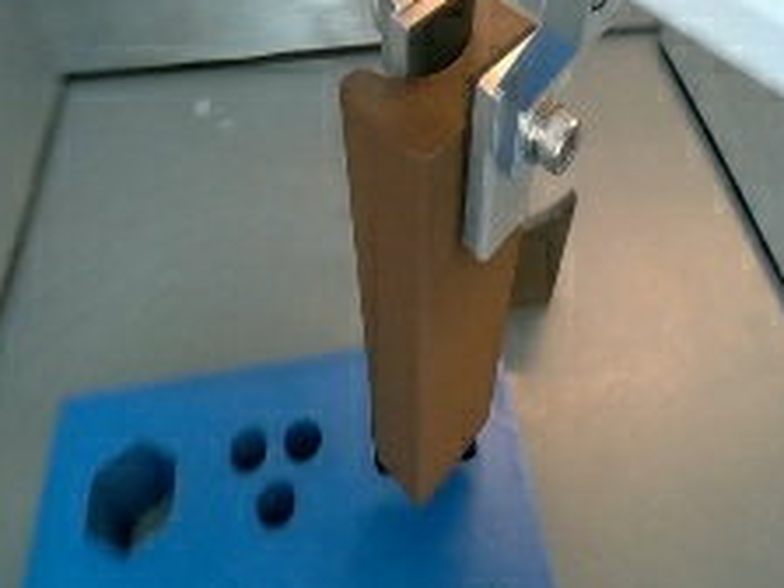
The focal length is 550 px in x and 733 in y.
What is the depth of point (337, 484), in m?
0.26
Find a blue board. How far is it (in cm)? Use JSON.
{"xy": [197, 533], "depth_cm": 24.7}
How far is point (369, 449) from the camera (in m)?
0.27
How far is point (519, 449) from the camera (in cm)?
27.3
